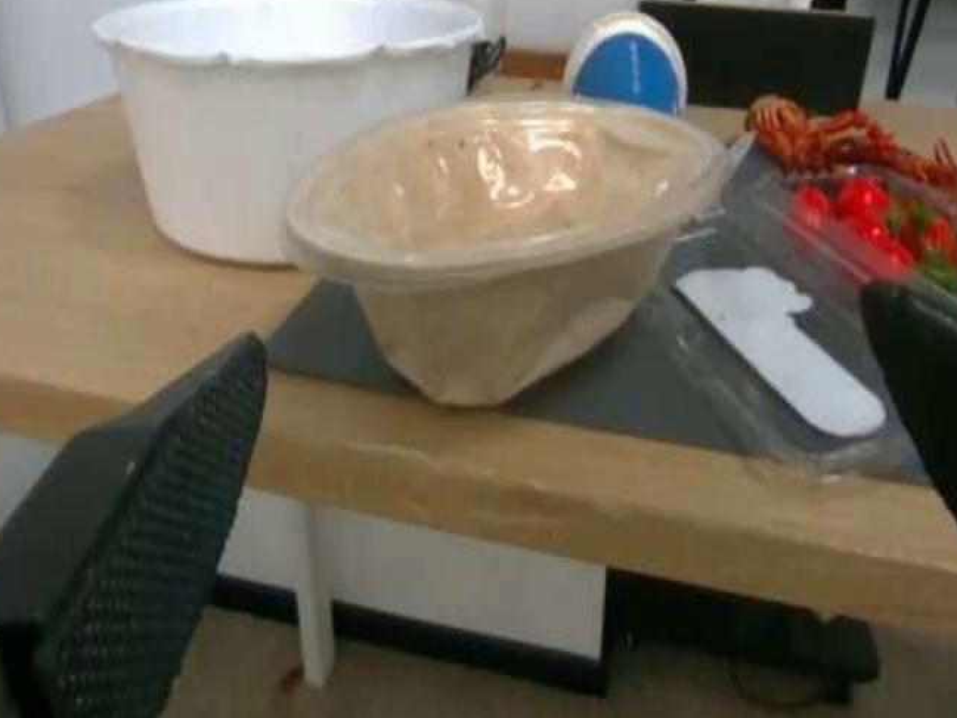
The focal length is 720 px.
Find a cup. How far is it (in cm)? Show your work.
Location: (628, 62)
Opposite edges: (573, 47), (685, 69)
Size in pixels = sqrt((685 - 573)^2 + (69 - 47)^2) = 114 px
Physical size ≈ 7.9 cm
Distance = focal length * physical size / size in pixels = 720 * 7.9 / 114 = 49.9 cm
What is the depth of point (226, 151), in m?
0.361
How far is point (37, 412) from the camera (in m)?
0.300
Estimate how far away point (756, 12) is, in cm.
70.9
